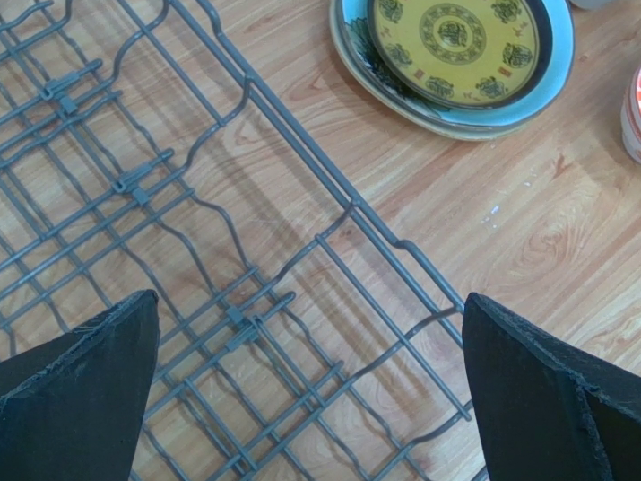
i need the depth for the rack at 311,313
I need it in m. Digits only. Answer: 0.406
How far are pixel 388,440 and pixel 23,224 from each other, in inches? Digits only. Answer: 11.1
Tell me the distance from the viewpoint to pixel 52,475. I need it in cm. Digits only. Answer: 8.7
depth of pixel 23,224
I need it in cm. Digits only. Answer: 38.3
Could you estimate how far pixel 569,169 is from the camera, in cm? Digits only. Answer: 47.9
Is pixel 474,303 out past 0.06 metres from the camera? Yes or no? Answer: Yes.
